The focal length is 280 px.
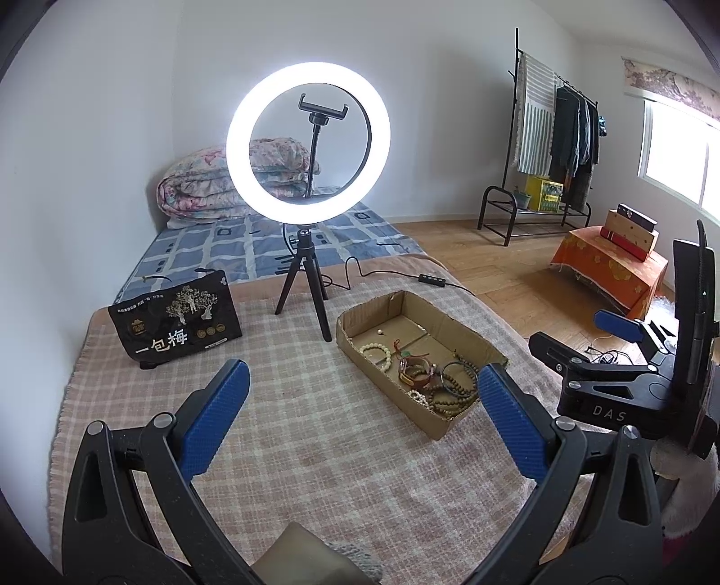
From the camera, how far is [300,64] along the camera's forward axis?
26.9 centimetres

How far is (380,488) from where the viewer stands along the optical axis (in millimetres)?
275

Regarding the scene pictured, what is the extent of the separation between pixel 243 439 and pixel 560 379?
0.556 metres

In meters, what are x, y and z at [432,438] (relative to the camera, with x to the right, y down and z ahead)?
(0.101, 0.217, 0.339)

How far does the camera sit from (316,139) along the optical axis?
0.362 meters

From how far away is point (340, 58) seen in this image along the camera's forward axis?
4.152 feet

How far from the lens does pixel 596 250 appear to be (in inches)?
46.37

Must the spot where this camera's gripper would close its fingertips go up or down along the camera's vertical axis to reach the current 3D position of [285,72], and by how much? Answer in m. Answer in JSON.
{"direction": "up", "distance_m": 0.304}

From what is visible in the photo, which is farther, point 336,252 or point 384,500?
point 336,252

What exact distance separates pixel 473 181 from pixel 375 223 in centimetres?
141.5

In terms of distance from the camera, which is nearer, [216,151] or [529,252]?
[216,151]

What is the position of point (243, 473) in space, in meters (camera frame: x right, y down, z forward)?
(-0.152, 0.245, 0.275)

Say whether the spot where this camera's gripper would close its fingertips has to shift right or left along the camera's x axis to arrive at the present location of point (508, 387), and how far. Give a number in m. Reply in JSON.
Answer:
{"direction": "right", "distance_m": 0.056}

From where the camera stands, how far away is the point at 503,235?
1.941 meters

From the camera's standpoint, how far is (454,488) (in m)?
0.269

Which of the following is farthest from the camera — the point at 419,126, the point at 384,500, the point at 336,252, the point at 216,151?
the point at 419,126

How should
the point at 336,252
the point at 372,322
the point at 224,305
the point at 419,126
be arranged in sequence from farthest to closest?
the point at 419,126 > the point at 336,252 > the point at 372,322 > the point at 224,305

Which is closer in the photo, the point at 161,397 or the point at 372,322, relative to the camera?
the point at 161,397

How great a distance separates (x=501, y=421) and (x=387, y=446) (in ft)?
0.963

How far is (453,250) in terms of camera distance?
167.3cm

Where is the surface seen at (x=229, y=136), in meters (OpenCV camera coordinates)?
(-0.167, -0.188, 0.290)

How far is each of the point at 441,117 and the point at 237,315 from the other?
189.6 cm

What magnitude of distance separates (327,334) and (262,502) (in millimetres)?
323

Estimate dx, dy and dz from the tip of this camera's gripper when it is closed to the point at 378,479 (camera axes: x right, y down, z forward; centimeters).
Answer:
(2.3, 21.1, 15.5)

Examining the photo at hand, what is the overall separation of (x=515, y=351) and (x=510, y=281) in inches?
41.30

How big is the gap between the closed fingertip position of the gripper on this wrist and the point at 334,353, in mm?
361

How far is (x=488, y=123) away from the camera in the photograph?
70.85 inches
